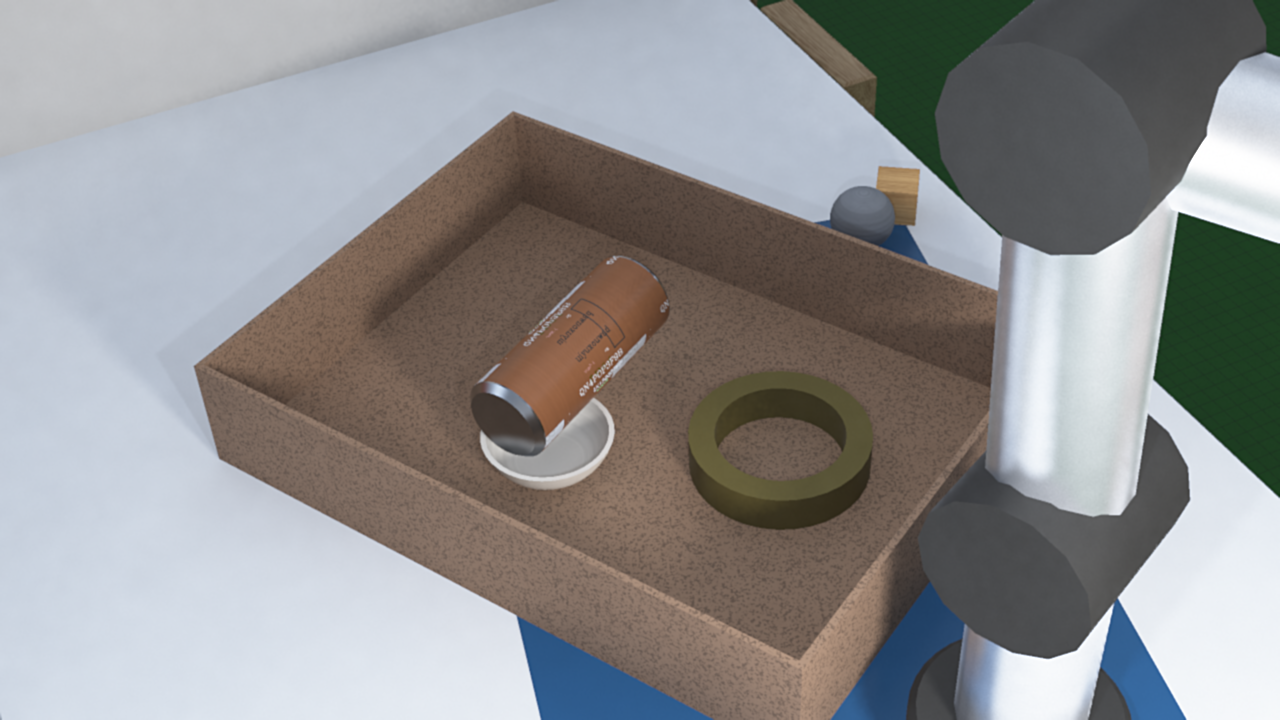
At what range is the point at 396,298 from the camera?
1146mm

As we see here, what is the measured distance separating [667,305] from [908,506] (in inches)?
7.30

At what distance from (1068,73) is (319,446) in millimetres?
530

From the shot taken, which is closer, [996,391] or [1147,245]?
[1147,245]

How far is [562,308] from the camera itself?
3.370 ft

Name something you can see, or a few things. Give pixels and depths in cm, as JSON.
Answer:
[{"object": "ball", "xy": [863, 214], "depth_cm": 115.4}, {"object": "cube", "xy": [900, 191], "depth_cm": 118.4}]

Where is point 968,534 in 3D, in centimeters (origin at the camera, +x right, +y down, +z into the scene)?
(13.7, 7.3, 73.9)

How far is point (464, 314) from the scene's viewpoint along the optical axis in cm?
114.5

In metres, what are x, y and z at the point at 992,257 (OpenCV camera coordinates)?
(0.234, -0.068, 1.175)

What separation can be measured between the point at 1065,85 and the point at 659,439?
50.8 cm

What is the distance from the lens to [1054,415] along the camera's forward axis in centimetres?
68.9

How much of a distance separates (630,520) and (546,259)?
24.5cm

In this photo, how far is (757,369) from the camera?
1.096 metres

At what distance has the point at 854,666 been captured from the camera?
0.905 metres

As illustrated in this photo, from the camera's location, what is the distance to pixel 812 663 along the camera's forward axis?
0.843 metres

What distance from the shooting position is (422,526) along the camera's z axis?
37.92 inches

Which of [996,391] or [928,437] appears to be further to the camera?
[928,437]

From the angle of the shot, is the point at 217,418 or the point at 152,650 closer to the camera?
the point at 152,650
